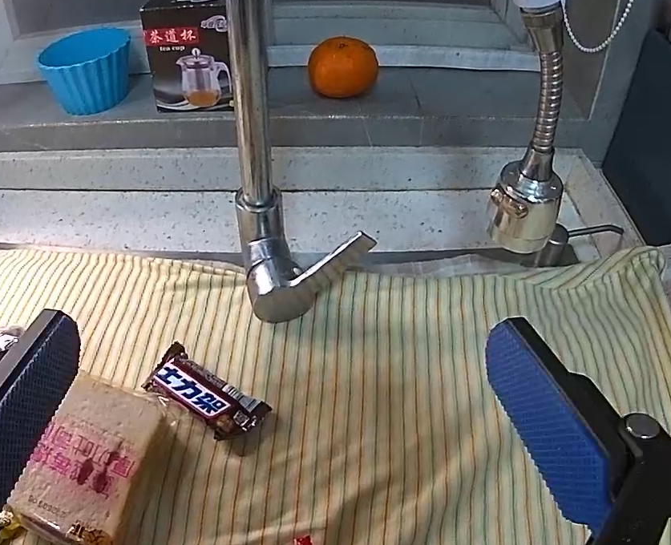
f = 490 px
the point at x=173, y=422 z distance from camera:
0.318m
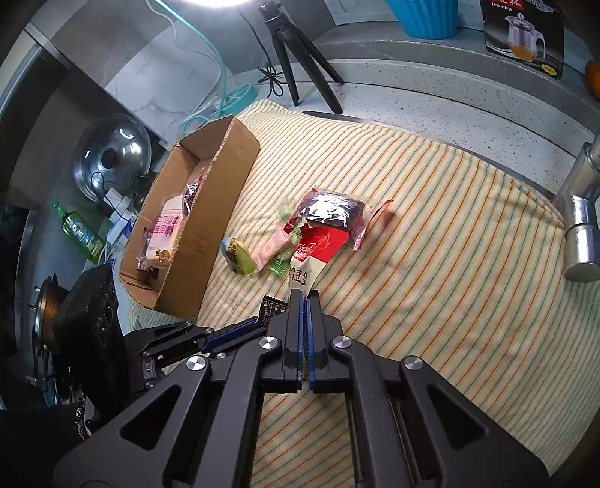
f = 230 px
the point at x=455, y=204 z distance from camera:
0.160m
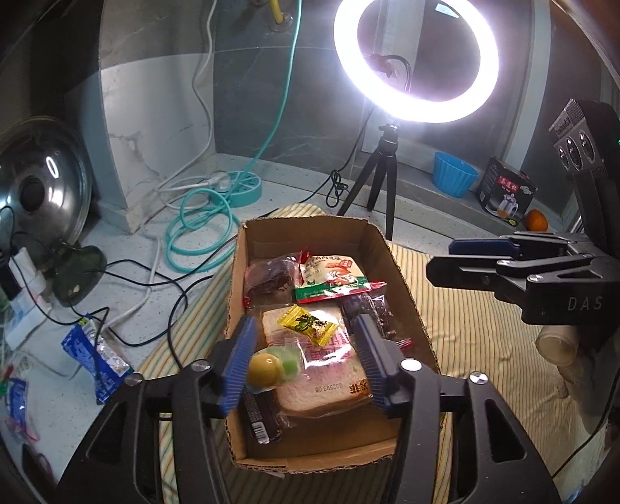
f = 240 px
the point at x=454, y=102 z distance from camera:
0.251m
